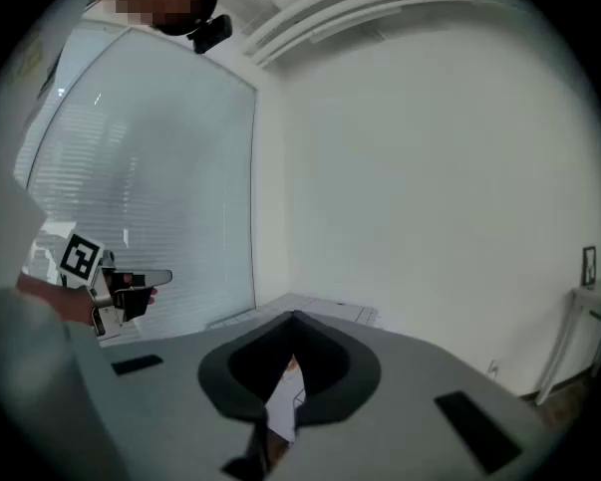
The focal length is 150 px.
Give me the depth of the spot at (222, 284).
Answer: approx. 69.0 centimeters
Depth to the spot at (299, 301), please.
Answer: approx. 87.5 centimeters
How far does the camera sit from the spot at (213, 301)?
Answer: approx. 64.5 centimeters
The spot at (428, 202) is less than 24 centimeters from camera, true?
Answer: no
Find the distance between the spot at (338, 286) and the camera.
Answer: approx. 81.1 centimeters
